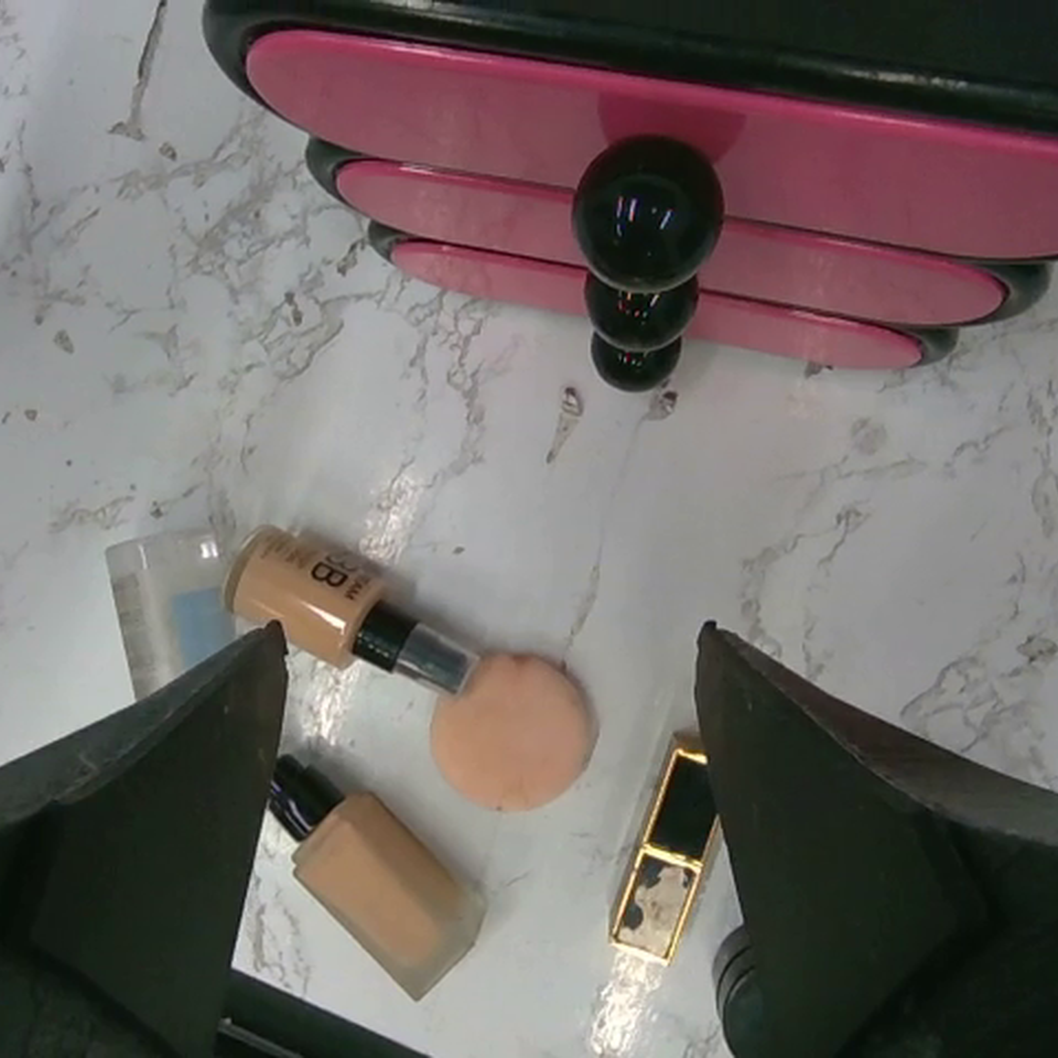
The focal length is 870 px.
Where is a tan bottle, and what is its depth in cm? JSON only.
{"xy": [362, 865], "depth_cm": 30.9}
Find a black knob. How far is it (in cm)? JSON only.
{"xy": [646, 210], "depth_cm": 16.7}
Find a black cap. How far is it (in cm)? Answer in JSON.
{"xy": [305, 794], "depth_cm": 32.0}
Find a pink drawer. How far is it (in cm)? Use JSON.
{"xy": [951, 188], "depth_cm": 16.0}
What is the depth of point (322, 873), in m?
0.31
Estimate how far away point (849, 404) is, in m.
0.32
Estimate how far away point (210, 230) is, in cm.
35.1
